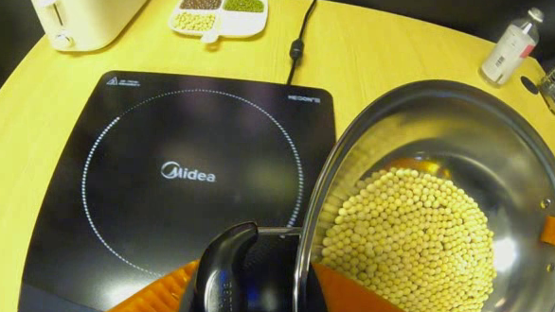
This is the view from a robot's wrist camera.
**Estimate how far from the lens the pot at (482,173) is. (in cm) Roughly is fine.**
About 22 cm.

**Please compare point (331,215) and point (58,72) and say which is nearer to the camera.**
Point (331,215) is closer to the camera.

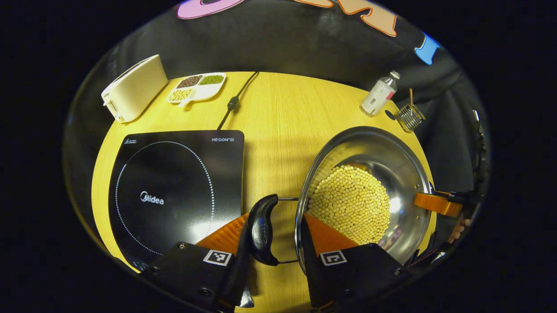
**Estimate how far from the lens the steel pot at (394,165) is. (in cm) Roughly is fine.**
About 20 cm.

**Please compare point (275,73) and the black induction cooktop at (169,191) and say which is nearer to the camera.**
The black induction cooktop at (169,191) is closer to the camera.

